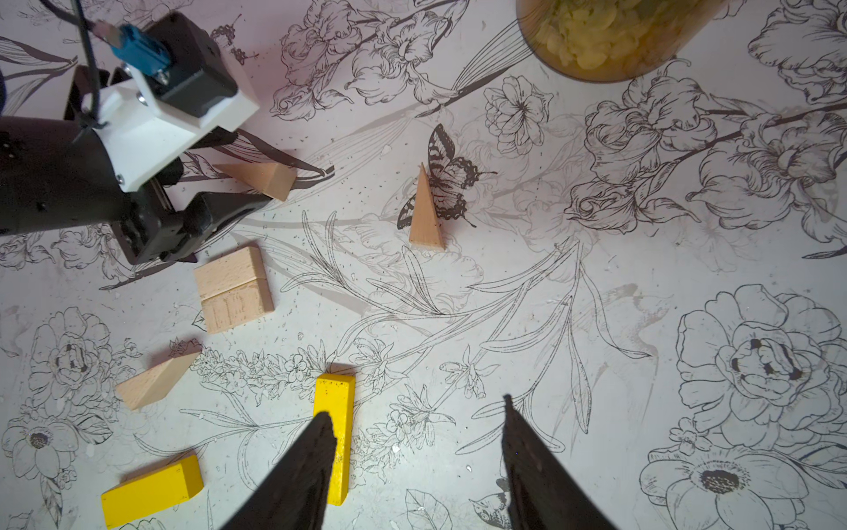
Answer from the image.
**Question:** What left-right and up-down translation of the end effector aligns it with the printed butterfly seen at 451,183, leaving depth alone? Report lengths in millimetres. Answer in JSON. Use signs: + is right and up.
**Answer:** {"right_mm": 27, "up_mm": 29}

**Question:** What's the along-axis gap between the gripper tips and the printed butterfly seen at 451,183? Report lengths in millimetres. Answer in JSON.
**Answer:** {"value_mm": 195}

